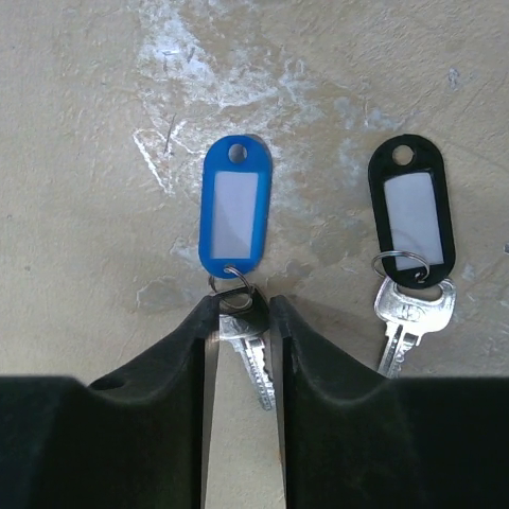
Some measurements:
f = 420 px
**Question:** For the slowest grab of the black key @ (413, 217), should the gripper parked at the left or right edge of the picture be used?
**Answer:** left

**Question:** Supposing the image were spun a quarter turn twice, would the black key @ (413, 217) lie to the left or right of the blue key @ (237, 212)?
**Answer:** left

